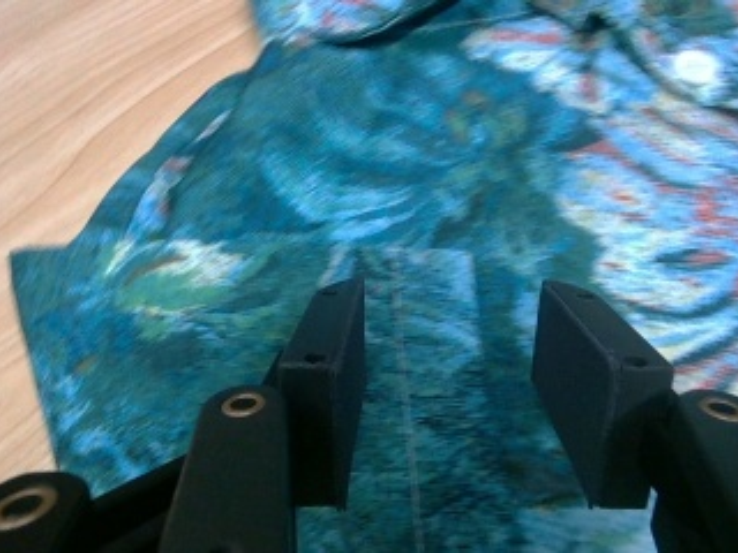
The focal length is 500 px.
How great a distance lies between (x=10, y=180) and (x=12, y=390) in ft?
0.230

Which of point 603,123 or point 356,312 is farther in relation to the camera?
point 603,123

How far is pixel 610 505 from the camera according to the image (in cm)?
7.1

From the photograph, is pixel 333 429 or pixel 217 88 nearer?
pixel 333 429

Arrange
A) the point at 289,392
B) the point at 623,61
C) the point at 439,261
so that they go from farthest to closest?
the point at 623,61 > the point at 439,261 > the point at 289,392

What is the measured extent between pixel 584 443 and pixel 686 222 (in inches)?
2.79

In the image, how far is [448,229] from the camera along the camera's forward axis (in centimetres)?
12.3

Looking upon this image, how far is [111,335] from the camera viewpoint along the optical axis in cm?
10.6

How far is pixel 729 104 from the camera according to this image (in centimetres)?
12.7

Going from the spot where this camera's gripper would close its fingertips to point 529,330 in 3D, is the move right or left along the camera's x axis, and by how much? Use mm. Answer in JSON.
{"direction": "right", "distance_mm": 18}

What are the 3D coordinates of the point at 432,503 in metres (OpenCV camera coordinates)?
(0.012, 0.044, 0.095)

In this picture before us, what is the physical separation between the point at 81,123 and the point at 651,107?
173mm

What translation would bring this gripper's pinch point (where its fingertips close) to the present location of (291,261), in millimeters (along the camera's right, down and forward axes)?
(-35, -10, 4)

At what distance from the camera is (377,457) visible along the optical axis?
0.088 metres

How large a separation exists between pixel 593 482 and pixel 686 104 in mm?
109

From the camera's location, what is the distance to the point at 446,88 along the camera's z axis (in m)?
0.140

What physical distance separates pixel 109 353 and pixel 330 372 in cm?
6.1

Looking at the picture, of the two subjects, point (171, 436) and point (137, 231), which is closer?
point (171, 436)

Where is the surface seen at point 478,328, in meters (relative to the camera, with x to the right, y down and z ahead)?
(0.025, 0.012, 0.112)

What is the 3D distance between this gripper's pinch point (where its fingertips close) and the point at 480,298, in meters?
0.009

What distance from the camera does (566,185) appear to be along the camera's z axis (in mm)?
124

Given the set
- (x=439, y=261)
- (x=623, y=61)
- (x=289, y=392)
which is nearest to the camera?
(x=289, y=392)

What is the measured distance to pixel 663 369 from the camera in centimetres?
6.4

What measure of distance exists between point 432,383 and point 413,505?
24 mm

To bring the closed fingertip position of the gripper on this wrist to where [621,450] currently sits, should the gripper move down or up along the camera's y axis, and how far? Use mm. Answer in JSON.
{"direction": "down", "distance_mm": 18}

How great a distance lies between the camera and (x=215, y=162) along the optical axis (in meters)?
0.131

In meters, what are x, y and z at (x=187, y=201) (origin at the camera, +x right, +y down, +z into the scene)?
(-0.044, -0.019, 0.126)
